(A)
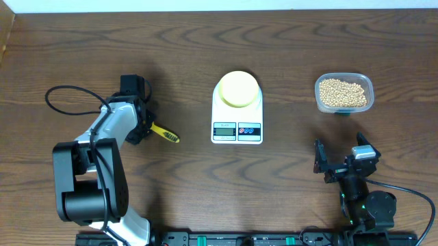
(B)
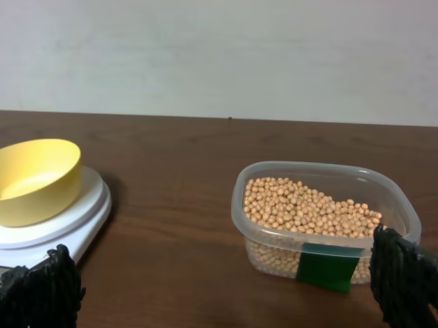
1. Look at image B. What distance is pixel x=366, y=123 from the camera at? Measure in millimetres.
590 mm
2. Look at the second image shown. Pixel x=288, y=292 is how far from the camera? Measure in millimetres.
277 mm
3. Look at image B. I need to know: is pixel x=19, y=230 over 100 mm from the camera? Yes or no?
yes
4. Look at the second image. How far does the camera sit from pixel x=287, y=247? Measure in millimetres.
238 mm
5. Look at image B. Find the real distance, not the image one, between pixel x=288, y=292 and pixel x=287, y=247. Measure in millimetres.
67 mm
